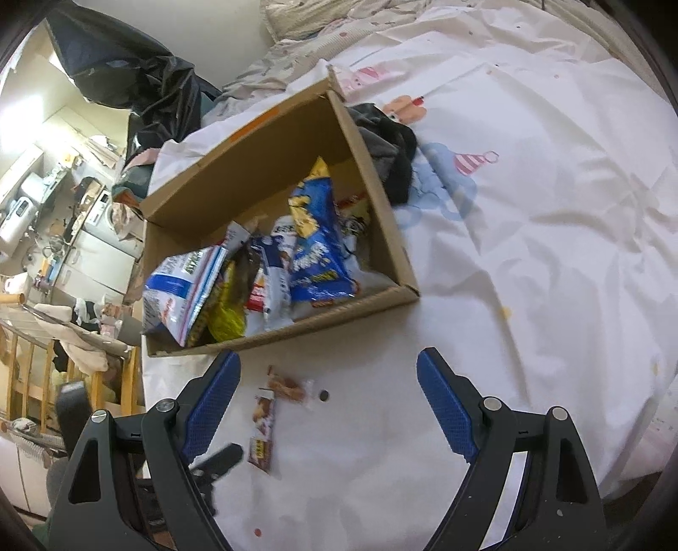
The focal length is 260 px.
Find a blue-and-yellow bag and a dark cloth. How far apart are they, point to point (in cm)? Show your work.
Blue-and-yellow bag: pixel (315, 250), depth ≈ 18.5 cm
Dark cloth: pixel (388, 148), depth ≈ 24.9 cm
Difference across the image ≈ 14.1 cm
Depth difference = 24.9 − 18.5 = 6.4 cm
Total distance = √(difference across the image² + depth difference²) = √(14.1² + 6.4²) = 15.5 cm
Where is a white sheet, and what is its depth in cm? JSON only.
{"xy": [529, 254], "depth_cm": 16.6}
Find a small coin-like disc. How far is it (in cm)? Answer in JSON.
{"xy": [323, 395], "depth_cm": 21.6}
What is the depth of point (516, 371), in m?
0.142
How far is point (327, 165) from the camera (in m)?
0.280
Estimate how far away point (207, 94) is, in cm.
100.8
